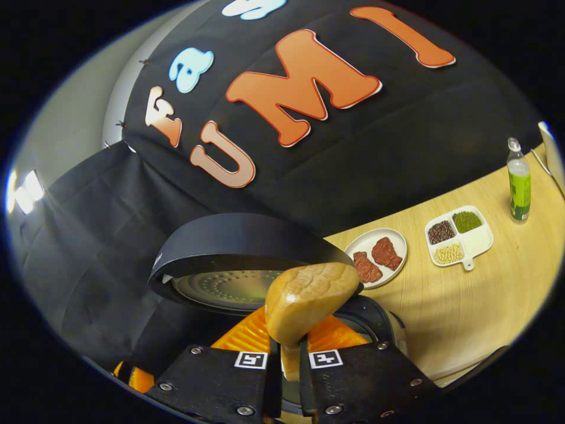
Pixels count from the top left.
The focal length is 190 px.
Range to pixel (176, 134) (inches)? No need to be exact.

24 in.

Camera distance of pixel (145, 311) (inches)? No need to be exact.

27 in.

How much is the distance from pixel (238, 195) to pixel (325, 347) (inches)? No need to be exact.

28 in.

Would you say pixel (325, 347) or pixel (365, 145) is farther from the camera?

Pixel (365, 145).

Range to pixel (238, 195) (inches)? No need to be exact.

29 in.

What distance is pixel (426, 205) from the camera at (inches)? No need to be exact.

17 in.

